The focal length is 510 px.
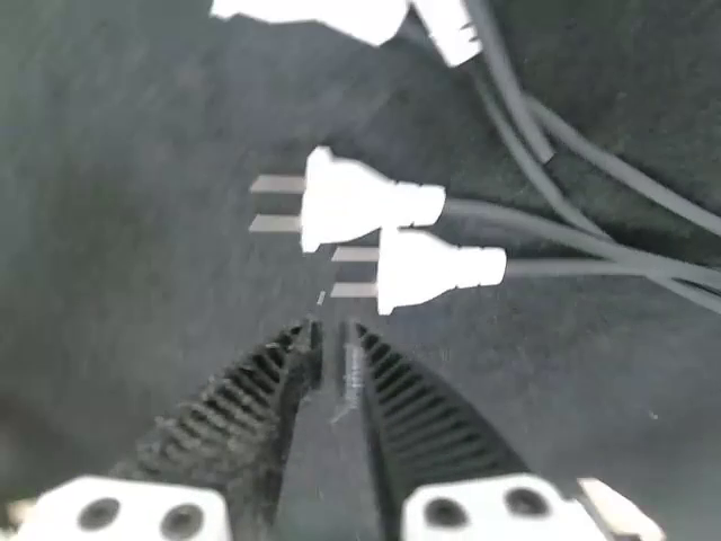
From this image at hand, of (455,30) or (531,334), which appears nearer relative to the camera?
(455,30)

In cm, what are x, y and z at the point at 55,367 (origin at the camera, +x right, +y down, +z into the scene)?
(-10.9, 3.8, 18.8)

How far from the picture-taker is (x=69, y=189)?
0.479ft

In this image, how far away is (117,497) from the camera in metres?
0.075

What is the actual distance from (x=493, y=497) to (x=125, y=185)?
124 mm

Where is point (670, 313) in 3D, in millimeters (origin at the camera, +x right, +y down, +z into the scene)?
(108, 17, 176)

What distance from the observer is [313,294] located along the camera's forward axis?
0.555ft

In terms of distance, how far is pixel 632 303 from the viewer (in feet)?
0.568

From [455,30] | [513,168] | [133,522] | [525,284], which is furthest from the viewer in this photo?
[525,284]

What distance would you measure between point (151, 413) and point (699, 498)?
0.250m

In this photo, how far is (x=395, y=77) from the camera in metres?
0.129

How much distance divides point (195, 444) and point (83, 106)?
0.094m

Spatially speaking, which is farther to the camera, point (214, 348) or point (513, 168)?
point (214, 348)

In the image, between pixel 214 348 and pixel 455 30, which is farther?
pixel 214 348

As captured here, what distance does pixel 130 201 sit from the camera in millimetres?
148

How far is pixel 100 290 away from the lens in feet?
0.549

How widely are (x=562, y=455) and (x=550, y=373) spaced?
0.053 metres

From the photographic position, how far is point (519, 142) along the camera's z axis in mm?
140

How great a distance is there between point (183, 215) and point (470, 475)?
10.9 centimetres

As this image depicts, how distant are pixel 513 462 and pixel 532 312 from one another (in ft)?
0.321

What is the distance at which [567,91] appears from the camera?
133mm

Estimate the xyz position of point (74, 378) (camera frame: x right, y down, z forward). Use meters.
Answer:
(-0.104, 0.043, 0.191)

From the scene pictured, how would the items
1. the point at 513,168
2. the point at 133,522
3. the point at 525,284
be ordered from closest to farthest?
the point at 133,522, the point at 513,168, the point at 525,284
